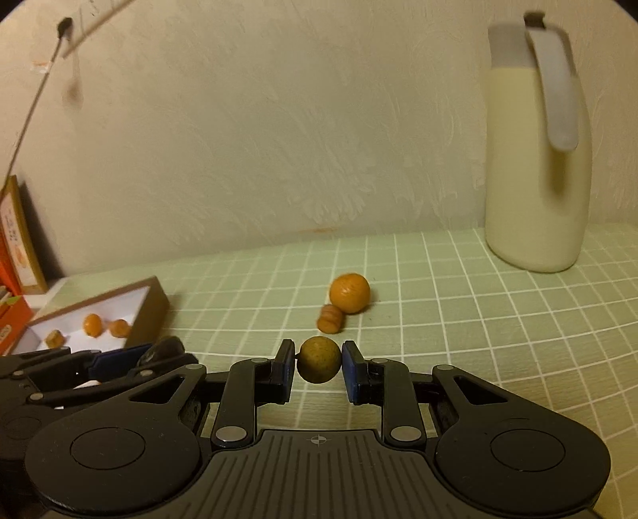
Operator: Looking at this image, is the orange fruit at x=351, y=289 narrow enough for a gripper whose fingers open to 3 in? True or false?
Robot: true
Operator: The greenish-yellow speckled round fruit at x=319, y=353 is staying where it is; to get the orange fruit at x=351, y=289 there, must it go farther from the camera or closer to it?
Robot: closer
Operator: With the orange fruit at x=351, y=289 as the goal, is the required motion of the cream jug to the left or to the right in the image?
Robot: left
Operator: Compared with the cream jug, is the greenish-yellow speckled round fruit at x=319, y=353 on the right or the left in the picture?
Robot: left
Operator: With respect to the greenish-yellow speckled round fruit at x=319, y=353, does the cream jug appear down or up in the frame?
Robot: up
Operator: As seen in the frame, should the orange fruit at x=351, y=289 be carried up or down to reach the cream jug?
Robot: up
